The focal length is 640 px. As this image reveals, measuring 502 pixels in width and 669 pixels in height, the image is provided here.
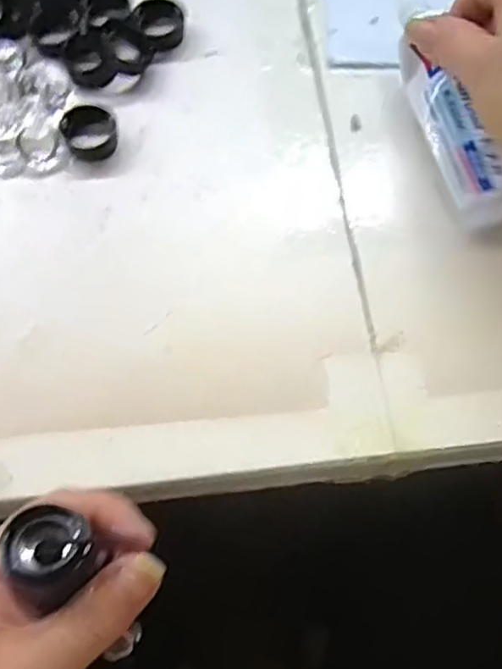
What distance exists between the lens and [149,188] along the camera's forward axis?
324mm

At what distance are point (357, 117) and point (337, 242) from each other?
7.8cm

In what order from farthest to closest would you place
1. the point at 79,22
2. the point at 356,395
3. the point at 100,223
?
1. the point at 79,22
2. the point at 100,223
3. the point at 356,395

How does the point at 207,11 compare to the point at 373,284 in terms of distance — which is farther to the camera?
the point at 207,11

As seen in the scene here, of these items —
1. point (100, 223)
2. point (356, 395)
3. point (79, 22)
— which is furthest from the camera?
point (79, 22)

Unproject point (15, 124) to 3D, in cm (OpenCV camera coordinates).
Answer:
(-11.8, -10.5, 33.1)

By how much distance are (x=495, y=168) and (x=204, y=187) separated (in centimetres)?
13.9

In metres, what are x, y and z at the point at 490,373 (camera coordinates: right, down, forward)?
(0.105, 0.017, 0.282)

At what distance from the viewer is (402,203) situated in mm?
318

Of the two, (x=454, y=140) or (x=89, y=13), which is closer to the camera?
(x=454, y=140)

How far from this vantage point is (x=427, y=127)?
12.92 inches

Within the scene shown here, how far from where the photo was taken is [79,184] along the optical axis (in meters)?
0.325

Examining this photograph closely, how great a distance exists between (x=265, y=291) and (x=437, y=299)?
78mm

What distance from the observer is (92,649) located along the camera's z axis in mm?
201

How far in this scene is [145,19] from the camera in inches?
14.17

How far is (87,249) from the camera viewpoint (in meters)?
0.308

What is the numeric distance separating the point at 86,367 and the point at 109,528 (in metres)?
0.088

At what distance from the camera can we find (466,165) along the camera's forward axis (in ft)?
1.032

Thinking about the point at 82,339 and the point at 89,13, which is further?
the point at 89,13

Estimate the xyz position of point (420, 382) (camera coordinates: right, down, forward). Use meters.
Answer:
(0.074, 0.021, 0.282)

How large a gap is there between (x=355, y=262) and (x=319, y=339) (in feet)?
0.142

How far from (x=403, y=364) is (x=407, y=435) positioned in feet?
0.107

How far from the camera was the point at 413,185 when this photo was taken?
322mm
